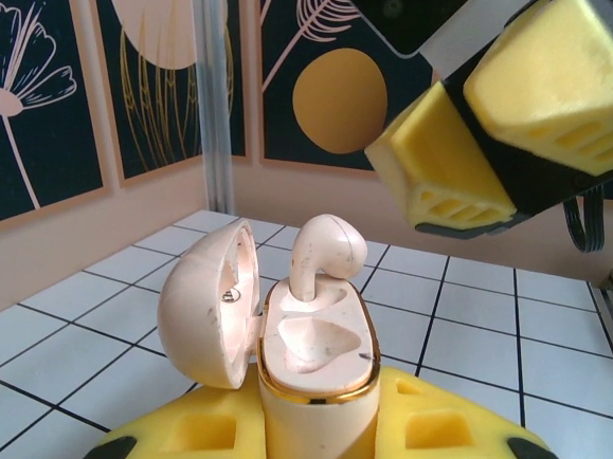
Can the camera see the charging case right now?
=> yep
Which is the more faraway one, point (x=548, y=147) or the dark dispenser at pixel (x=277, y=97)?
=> dark dispenser not found
